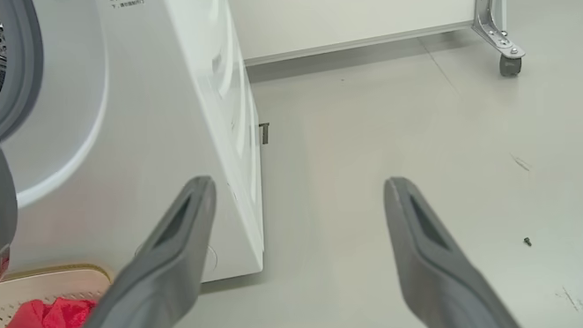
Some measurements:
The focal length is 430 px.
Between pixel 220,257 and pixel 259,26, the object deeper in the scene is pixel 259,26.
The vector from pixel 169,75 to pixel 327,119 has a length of fifty-five centimetres.
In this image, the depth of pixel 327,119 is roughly ninety-one centimetres.
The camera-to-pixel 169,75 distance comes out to thirty-nine centimetres.
